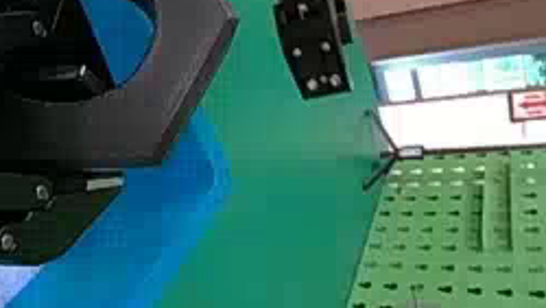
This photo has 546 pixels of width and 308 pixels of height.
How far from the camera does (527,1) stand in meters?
2.240

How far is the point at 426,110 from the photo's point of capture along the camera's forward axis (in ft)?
5.279

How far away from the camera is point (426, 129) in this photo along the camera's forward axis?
5.013 ft

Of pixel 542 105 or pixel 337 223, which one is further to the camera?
pixel 542 105

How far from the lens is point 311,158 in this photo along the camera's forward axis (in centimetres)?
79.2

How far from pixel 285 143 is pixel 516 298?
1.526 ft

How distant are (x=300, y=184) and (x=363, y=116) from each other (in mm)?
370

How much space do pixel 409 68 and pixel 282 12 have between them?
2929 millimetres

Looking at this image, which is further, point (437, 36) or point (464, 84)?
point (464, 84)

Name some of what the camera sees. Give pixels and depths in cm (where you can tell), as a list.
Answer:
- nut (191, 27)
- bin (173, 212): 36.7 cm

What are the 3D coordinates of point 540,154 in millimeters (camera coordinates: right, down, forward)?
(601, 1, 1011)

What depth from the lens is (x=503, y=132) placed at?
1386mm

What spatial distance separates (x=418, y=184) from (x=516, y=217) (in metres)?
0.238

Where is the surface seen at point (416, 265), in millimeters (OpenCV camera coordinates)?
(275, 213, 894)

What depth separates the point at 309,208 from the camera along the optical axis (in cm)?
76.5

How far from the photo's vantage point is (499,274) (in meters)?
0.809

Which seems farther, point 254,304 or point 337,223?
point 337,223

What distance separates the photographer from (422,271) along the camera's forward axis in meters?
0.876
